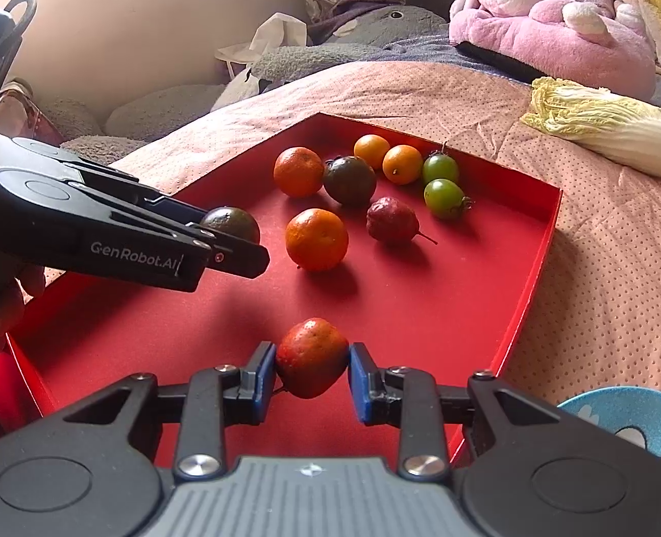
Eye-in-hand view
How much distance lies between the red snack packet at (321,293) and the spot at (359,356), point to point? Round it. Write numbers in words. not found
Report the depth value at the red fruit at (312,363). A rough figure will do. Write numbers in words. one hundred thirty-one millimetres
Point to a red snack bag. can't see any red snack bag
